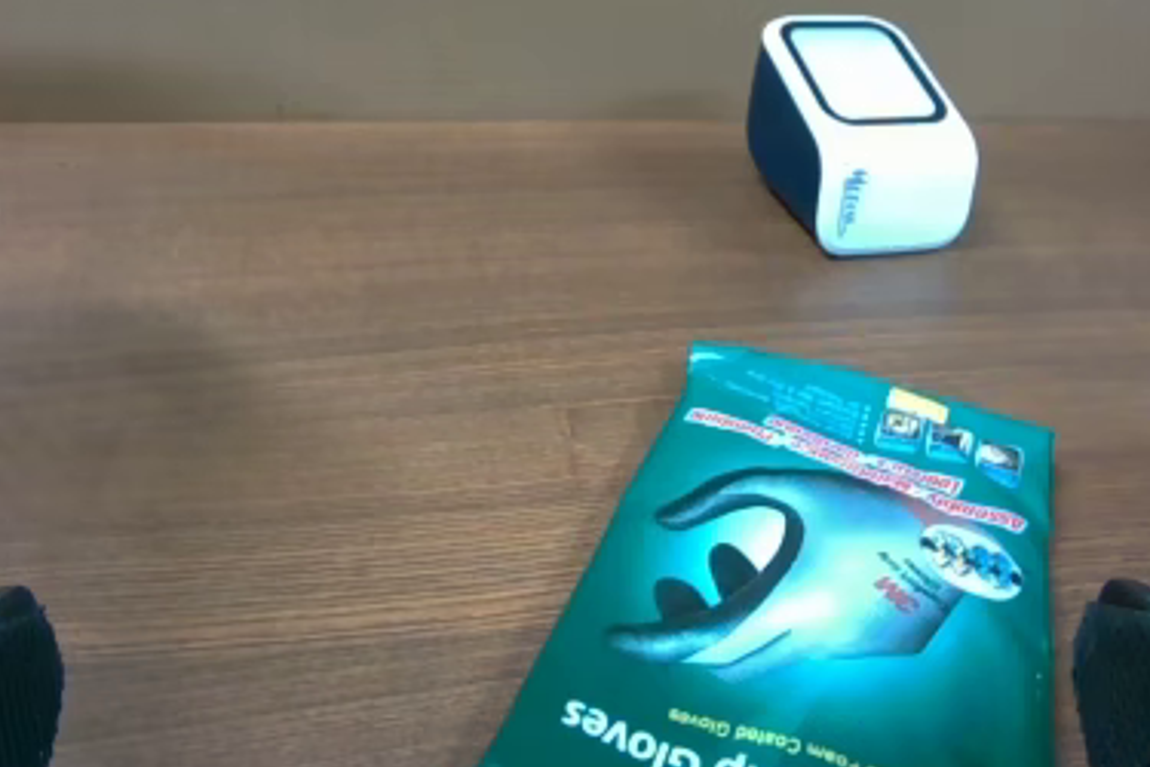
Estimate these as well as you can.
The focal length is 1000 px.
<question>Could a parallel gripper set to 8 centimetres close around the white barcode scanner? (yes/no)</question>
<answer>no</answer>
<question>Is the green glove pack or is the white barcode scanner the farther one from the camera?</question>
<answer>white barcode scanner</answer>
